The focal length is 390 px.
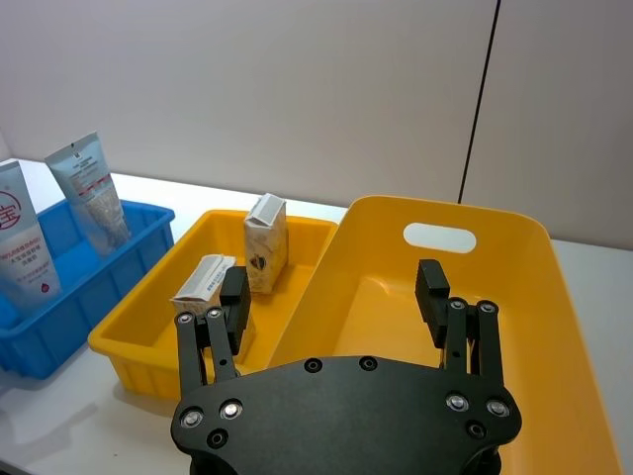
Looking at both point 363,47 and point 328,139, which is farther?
point 328,139

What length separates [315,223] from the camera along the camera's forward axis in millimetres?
495

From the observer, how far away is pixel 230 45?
1.944 feet

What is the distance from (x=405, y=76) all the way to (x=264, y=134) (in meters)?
0.25

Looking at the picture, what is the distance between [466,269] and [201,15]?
52.8cm

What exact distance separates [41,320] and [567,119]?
0.65 metres

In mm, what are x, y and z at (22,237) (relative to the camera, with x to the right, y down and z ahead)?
(-304, -1, 397)

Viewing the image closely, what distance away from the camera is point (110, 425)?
34.3 centimetres

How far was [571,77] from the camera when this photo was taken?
18.90 inches

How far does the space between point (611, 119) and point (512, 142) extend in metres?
0.12

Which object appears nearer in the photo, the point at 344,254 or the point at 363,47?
the point at 344,254

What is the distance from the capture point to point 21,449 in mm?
326

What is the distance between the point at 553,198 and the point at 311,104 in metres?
0.39

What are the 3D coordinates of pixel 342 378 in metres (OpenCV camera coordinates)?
(0.007, 0.041, 0.114)

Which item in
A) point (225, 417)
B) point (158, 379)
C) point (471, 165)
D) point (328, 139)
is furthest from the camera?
point (328, 139)

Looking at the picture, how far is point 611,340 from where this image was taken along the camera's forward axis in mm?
422

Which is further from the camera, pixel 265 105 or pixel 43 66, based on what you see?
pixel 43 66

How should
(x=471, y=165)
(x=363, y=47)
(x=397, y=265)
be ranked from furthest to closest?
1. (x=471, y=165)
2. (x=363, y=47)
3. (x=397, y=265)

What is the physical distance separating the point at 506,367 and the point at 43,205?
0.78m

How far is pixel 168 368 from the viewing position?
0.31 meters

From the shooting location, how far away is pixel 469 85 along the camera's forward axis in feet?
1.71

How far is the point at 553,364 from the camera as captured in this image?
328mm

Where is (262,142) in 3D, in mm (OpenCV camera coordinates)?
(-94, -162, 669)
